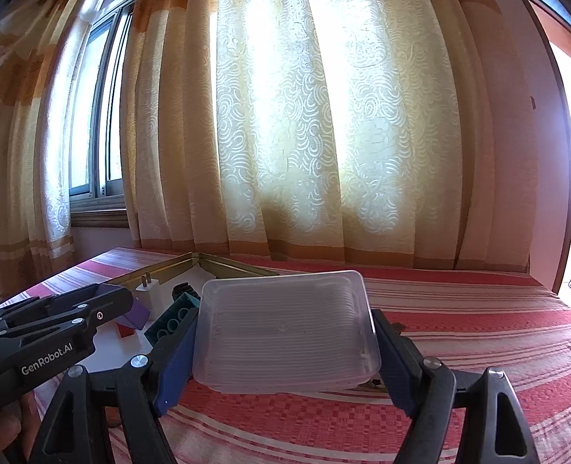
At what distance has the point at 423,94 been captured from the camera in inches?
15.33

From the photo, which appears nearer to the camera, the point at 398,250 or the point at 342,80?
the point at 342,80

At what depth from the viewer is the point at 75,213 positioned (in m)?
0.719

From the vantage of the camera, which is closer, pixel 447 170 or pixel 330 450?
pixel 330 450

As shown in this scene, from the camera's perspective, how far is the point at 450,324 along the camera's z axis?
0.880ft

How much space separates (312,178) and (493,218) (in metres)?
0.414

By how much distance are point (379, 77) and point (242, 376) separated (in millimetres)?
499

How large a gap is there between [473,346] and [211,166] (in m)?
0.561

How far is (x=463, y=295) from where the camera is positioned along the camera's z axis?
343mm

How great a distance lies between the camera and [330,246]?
0.500 metres

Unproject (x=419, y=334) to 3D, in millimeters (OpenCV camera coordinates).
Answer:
(173, 128, 259)

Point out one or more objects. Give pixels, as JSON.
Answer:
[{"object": "clear plastic box", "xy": [285, 330]}]

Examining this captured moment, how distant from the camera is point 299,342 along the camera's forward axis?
0.094 m

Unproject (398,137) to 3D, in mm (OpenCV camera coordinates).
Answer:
(210, -180, 401)

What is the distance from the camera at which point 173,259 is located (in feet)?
1.266

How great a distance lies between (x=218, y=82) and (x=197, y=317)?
0.495m

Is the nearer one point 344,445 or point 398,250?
point 344,445

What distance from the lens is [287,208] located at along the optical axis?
1.684ft
